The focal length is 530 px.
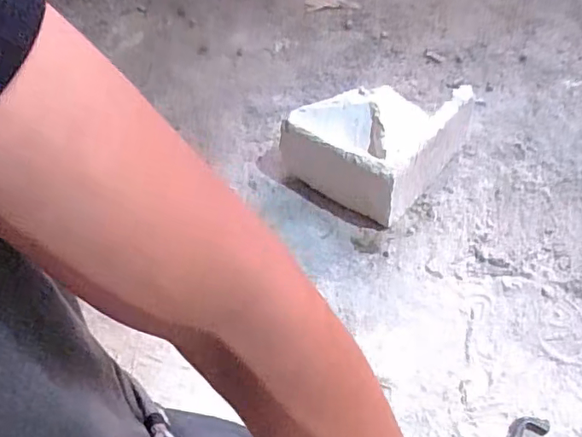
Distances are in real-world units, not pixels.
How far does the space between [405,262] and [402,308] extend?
6.5cm

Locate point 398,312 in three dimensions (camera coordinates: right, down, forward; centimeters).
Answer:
(12.3, 10.8, 60.4)

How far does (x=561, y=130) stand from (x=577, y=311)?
30.1 centimetres

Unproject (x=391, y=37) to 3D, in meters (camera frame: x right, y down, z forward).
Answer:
(0.182, -0.329, 0.960)

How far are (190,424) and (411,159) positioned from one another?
1.223 feet

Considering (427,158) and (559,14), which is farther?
(559,14)

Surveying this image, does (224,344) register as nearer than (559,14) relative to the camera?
Yes

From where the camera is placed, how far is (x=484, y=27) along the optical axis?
3.127 feet

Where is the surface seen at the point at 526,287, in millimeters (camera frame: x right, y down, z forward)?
(275, 80, 618)

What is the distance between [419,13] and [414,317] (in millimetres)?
637

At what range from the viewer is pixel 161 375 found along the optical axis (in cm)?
57.3

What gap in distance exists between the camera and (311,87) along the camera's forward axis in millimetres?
857

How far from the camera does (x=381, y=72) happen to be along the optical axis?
0.881 m

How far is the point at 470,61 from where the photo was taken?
0.886 meters

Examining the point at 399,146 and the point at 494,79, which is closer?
the point at 399,146

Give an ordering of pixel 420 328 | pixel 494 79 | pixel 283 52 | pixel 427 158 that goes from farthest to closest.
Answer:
pixel 283 52, pixel 494 79, pixel 427 158, pixel 420 328

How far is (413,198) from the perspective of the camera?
0.687 metres

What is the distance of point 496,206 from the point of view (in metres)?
0.700

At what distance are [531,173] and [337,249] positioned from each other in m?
0.303

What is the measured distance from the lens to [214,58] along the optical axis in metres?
0.958

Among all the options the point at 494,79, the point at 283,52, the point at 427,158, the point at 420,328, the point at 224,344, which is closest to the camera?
the point at 224,344

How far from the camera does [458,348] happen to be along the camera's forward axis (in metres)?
0.569

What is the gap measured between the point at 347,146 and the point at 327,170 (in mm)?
77
